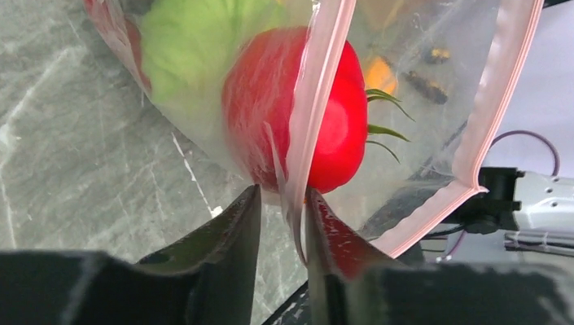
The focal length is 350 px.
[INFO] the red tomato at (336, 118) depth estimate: 14.9 cm
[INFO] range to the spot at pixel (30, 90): 26.5 cm
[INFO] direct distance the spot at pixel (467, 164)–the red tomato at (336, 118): 8.4 cm
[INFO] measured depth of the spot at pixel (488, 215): 46.5 cm
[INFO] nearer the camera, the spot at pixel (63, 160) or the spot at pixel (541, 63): The spot at pixel (63, 160)
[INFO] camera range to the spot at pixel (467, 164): 18.2 cm
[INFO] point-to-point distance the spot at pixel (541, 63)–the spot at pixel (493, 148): 20.4 cm
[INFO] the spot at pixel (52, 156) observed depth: 27.1 cm
